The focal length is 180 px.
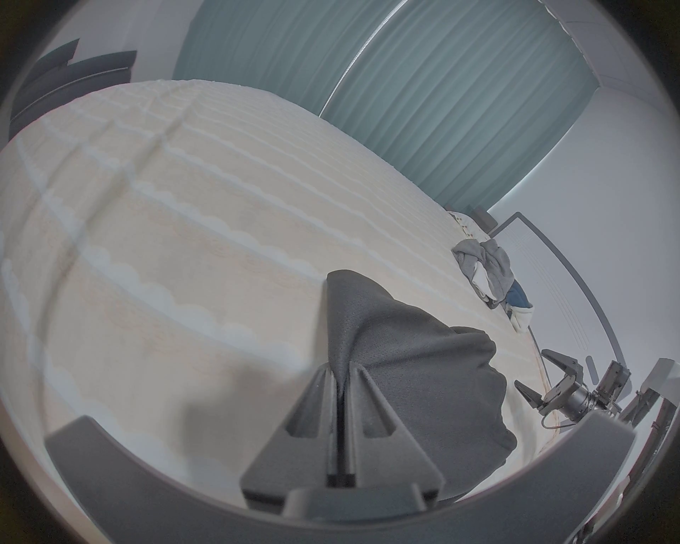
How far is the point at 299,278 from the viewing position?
0.499ft

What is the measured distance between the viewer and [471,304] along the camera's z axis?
0.368 m

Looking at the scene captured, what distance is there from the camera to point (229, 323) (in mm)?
101

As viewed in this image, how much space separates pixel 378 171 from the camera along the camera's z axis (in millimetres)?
655

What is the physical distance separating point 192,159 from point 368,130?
1.458m

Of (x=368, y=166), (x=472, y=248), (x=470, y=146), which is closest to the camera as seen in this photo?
(x=472, y=248)

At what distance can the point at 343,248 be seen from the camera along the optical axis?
0.694 feet

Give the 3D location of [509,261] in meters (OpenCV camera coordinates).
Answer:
(0.558, -0.037, 0.468)

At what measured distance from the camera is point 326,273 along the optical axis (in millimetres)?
173

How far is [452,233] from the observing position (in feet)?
2.419

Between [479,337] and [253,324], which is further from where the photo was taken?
[479,337]

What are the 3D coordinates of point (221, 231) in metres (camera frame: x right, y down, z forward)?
(-0.097, -0.034, 0.135)

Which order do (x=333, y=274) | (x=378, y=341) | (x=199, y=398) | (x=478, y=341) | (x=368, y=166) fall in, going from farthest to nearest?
(x=368, y=166), (x=478, y=341), (x=333, y=274), (x=378, y=341), (x=199, y=398)

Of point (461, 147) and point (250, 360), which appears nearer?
point (250, 360)

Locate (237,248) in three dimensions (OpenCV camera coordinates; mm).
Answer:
(-81, -19, 135)

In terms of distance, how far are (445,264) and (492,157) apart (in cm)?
157.0

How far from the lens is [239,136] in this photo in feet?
0.791

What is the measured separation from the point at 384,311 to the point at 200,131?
1.158ft

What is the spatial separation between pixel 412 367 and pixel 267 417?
118 millimetres

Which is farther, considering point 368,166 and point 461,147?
point 461,147

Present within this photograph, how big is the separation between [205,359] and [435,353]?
0.191 metres

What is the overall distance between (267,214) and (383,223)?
0.215m

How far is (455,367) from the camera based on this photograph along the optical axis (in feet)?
0.564
